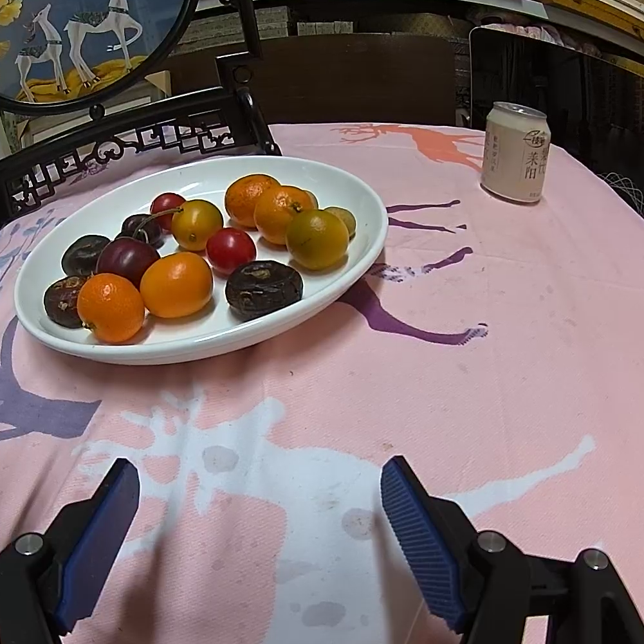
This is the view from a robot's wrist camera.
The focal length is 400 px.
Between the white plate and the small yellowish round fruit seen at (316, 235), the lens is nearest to the small yellowish round fruit.
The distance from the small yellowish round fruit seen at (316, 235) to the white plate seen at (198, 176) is 18.4 cm.
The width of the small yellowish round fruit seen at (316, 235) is 3.6 cm.
